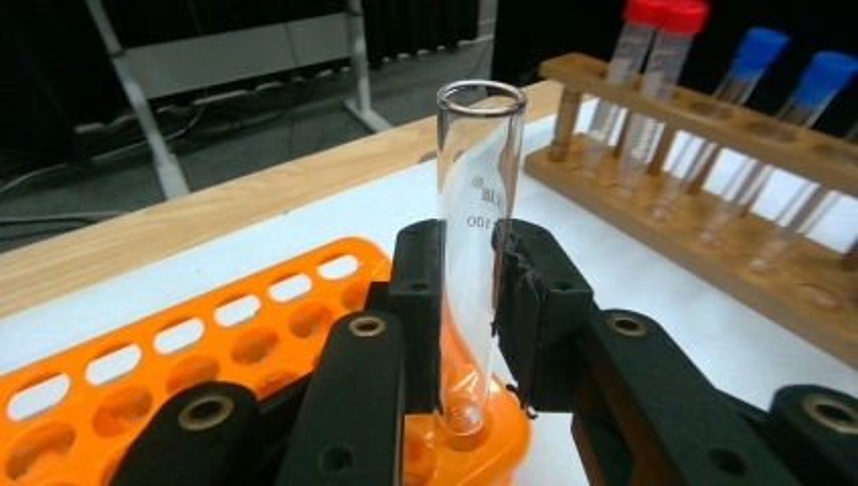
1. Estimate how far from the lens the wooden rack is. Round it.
0.23 m
